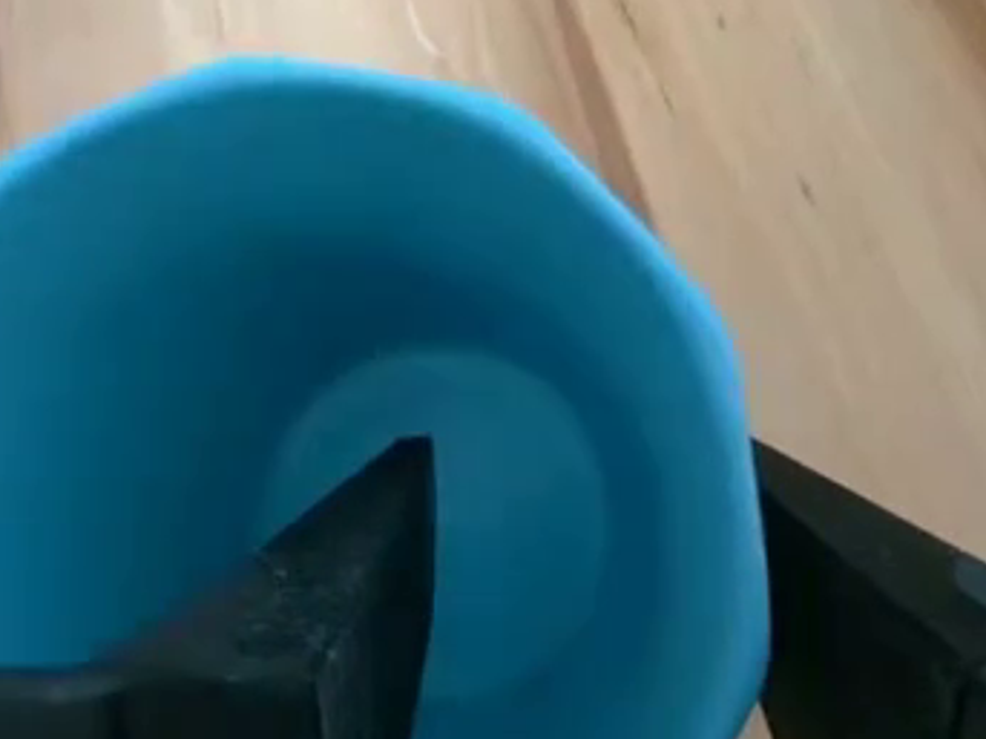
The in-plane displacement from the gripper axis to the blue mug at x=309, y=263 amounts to 3.4 cm to the left and 2.0 cm up.
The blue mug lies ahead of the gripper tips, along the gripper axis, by 1.6 cm.
